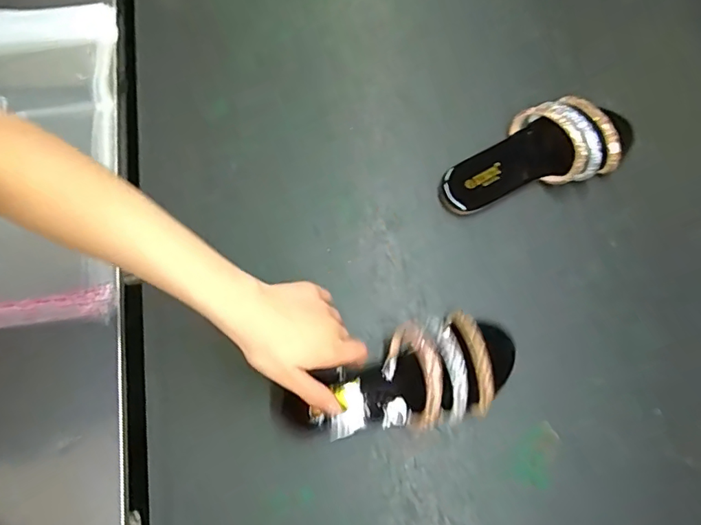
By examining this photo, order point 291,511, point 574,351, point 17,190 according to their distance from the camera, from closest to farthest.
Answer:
point 17,190 < point 291,511 < point 574,351

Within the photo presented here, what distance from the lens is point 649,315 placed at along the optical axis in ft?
1.856

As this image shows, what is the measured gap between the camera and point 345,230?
1.875 feet

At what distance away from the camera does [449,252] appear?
564mm

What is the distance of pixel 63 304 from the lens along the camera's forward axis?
493 mm

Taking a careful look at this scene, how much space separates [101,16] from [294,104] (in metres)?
0.241

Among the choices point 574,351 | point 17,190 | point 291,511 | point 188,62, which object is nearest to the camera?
point 17,190

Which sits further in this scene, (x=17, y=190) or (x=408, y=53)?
(x=408, y=53)

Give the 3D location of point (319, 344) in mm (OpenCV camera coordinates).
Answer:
(-26, 69, 412)

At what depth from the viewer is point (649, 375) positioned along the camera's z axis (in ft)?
1.793

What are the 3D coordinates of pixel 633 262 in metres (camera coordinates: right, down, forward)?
(0.334, 0.000, 0.581)

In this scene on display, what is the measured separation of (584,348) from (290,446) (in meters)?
0.339

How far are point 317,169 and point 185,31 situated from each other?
255 mm

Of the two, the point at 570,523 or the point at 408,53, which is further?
the point at 408,53

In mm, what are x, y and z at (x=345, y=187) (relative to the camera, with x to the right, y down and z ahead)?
(-6, -90, 590)

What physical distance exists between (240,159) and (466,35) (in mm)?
341

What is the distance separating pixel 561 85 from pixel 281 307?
0.485 meters

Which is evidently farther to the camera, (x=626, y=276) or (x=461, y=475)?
(x=626, y=276)

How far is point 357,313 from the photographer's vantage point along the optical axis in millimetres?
542

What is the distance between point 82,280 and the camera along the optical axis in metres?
0.505

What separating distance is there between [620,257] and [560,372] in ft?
0.523

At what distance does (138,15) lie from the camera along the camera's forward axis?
62.1 centimetres

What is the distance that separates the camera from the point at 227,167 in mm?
583
